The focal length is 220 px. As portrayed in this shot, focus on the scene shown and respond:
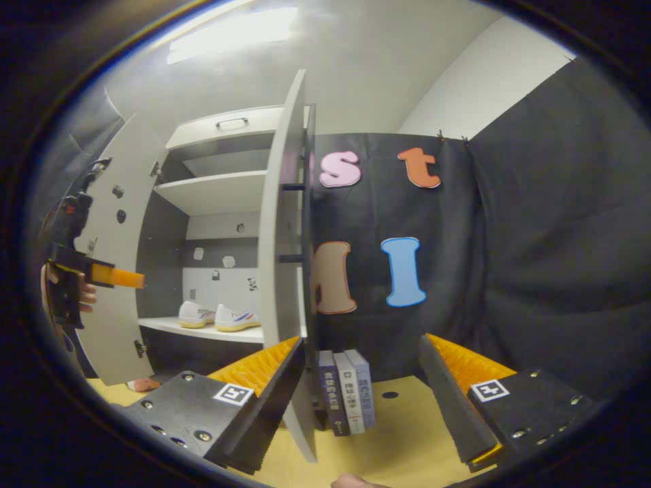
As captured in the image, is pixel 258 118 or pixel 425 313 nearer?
pixel 258 118

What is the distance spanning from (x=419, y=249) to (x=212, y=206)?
833 mm

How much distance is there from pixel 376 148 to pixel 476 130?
2.296ft

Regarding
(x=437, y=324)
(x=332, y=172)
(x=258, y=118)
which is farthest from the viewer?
(x=332, y=172)

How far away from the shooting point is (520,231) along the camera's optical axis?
0.61 metres

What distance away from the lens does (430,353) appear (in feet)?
0.36

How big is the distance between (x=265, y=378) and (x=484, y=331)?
103.2 cm

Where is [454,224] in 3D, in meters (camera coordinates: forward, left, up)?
(0.829, -0.559, 0.101)

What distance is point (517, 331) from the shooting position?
1.773 ft

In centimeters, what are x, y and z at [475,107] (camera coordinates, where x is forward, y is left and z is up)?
(90.0, -92.0, 105.2)

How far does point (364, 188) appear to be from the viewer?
93.3cm

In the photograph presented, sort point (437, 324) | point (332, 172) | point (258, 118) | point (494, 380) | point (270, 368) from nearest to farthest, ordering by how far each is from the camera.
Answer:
point (494, 380) → point (270, 368) → point (258, 118) → point (437, 324) → point (332, 172)

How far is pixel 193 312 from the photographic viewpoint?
47.1 centimetres

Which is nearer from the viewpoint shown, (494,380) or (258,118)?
(494,380)

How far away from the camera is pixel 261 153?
67.5 centimetres

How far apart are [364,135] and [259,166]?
2.073 feet

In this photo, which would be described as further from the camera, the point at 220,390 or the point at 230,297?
the point at 230,297

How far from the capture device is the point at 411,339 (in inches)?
28.91

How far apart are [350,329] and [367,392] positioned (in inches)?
15.25

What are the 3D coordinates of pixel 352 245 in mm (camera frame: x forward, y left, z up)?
(861, -106, -8)

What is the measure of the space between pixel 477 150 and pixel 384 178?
23.42 inches

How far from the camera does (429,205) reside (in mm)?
877

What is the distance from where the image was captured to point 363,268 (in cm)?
83.3
